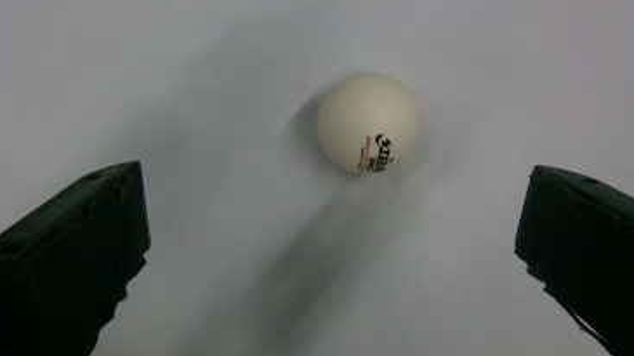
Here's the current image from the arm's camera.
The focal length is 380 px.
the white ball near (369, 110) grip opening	3.7 centimetres
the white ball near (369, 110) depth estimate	13.2 centimetres
